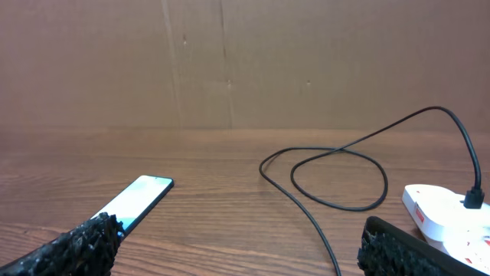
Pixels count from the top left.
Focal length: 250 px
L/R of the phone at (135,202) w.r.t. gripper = left
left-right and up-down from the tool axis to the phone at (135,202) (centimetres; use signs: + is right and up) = (-17.5, -19.0)
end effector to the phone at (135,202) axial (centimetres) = 24.7
